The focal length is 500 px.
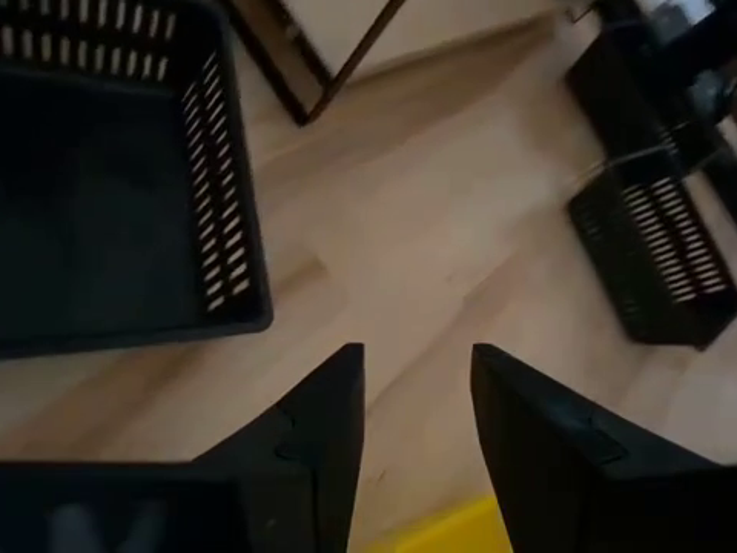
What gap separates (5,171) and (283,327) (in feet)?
0.458

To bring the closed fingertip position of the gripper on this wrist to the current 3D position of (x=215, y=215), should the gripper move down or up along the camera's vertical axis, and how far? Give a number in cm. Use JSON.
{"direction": "up", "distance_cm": 4.8}

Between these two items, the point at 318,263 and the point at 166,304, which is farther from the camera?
the point at 318,263

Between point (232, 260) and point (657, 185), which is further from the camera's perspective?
point (657, 185)

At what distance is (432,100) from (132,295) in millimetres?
256

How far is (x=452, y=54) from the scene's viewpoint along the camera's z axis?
40.3 centimetres

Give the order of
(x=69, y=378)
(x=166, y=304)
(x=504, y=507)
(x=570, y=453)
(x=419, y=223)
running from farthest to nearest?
(x=419, y=223) → (x=166, y=304) → (x=69, y=378) → (x=504, y=507) → (x=570, y=453)

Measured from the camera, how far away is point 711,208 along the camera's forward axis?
58.1 cm

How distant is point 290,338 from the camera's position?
25.9 centimetres

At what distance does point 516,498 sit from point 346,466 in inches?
1.12

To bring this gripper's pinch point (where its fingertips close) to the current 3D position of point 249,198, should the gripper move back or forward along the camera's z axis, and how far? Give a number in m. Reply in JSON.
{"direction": "forward", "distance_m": 0.098}

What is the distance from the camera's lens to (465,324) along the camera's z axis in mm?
324

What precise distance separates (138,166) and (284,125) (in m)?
0.089

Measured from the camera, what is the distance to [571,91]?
48.9 centimetres

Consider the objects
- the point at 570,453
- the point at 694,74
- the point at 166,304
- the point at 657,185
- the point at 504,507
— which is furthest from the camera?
the point at 694,74

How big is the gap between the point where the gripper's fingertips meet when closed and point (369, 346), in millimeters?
174

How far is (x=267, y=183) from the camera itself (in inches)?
10.98

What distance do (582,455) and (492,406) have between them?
0.029 metres

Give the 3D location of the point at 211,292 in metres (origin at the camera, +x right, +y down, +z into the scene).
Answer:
(-0.073, 0.007, 0.231)

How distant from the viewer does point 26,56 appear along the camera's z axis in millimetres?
227

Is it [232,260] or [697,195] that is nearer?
[232,260]

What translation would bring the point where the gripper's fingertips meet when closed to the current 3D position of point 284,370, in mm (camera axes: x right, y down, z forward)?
(-54, 28, 142)

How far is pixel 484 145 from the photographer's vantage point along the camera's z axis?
389mm

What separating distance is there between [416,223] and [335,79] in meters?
0.106

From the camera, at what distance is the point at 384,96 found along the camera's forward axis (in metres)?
0.347

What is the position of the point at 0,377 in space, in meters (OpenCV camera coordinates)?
(-0.142, 0.039, 0.192)

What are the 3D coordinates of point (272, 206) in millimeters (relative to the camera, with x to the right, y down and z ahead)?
(-53, -39, 276)
